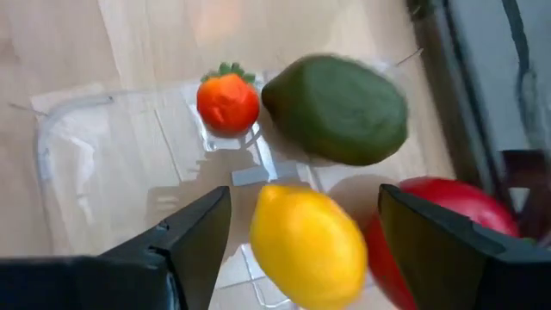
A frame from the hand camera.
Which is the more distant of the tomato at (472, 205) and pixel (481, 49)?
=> Pixel (481, 49)
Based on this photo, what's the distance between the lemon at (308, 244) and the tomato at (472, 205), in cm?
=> About 7.0cm
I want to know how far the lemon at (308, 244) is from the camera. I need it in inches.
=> About 4.4in
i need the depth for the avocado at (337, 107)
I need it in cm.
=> About 12.9cm
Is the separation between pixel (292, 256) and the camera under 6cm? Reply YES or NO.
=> NO
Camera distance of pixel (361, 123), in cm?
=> About 12.9cm
